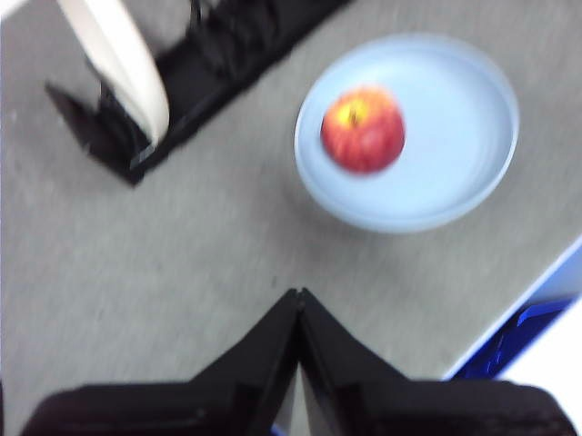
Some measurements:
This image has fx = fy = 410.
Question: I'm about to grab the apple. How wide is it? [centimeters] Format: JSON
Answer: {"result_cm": 7.6}

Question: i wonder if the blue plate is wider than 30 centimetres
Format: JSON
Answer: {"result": false}

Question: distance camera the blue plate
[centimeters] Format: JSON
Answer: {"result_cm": 40.3}

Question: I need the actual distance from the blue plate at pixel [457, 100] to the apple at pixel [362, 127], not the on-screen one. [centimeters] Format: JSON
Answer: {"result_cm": 10.3}

